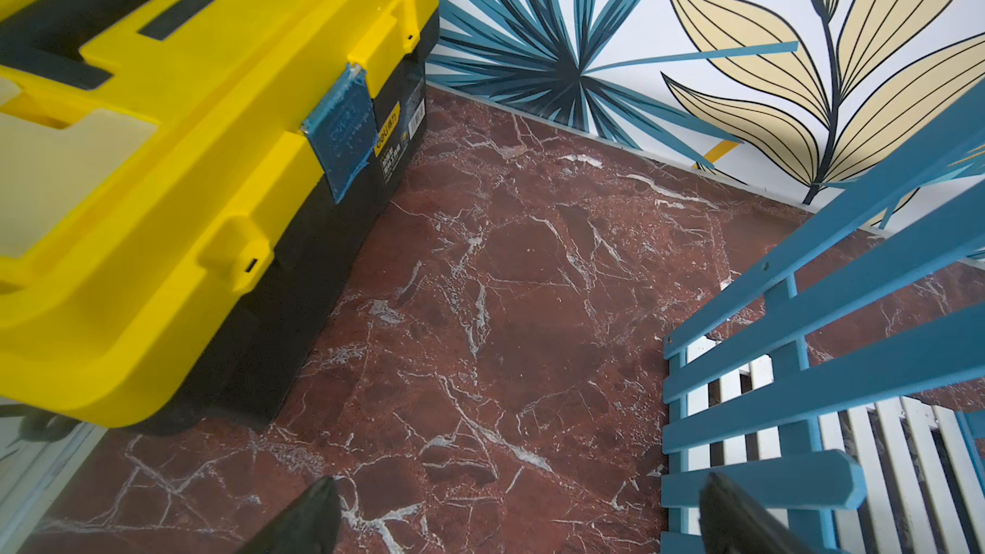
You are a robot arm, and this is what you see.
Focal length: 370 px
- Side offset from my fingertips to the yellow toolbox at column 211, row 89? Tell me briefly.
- Maybe 14.7 centimetres left.
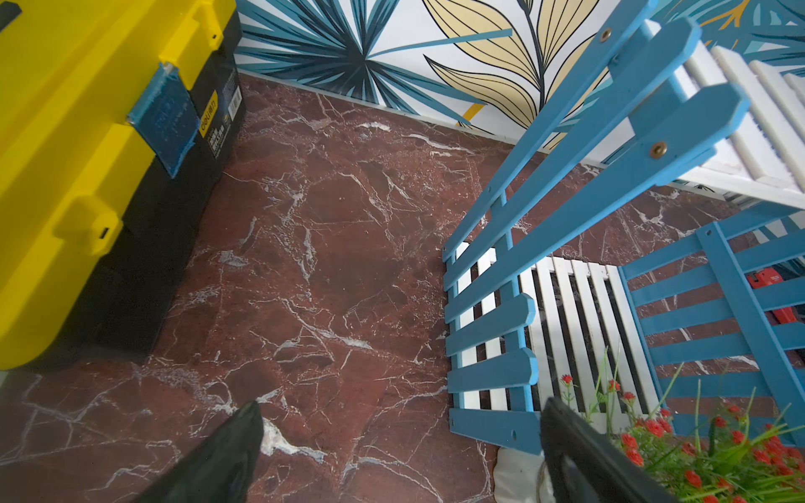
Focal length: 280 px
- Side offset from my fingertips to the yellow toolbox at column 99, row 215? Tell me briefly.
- Maybe 19.3 centimetres left.
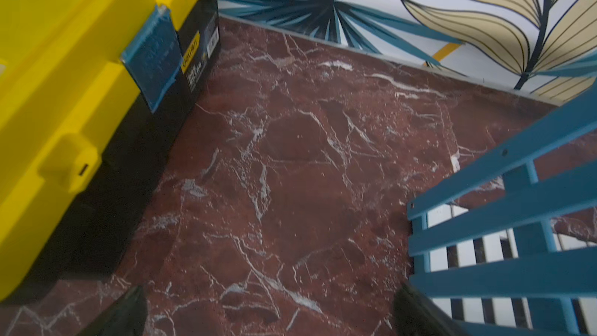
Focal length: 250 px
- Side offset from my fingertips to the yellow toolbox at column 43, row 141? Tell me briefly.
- Maybe 12.8 centimetres left.
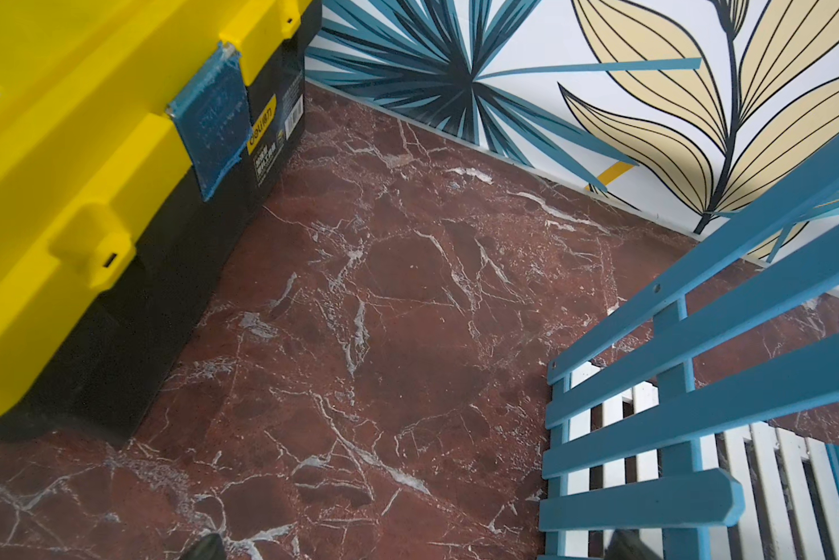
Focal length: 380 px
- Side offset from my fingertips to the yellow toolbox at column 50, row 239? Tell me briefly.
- Maybe 14.4 centimetres left.
